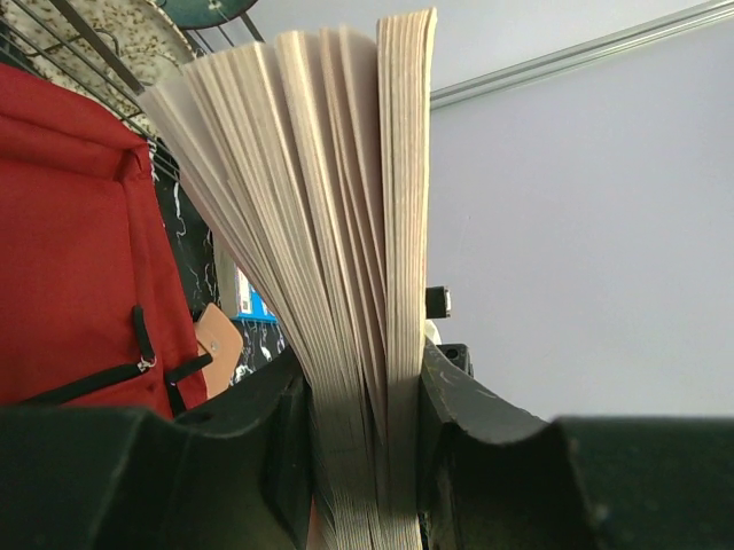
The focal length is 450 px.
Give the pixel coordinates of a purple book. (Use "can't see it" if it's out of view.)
can't see it
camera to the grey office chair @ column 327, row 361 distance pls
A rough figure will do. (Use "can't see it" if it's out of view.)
can't see it
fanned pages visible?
Yes.
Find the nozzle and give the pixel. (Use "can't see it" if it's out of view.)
can't see it
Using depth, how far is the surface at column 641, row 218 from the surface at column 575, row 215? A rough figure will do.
11 centimetres.
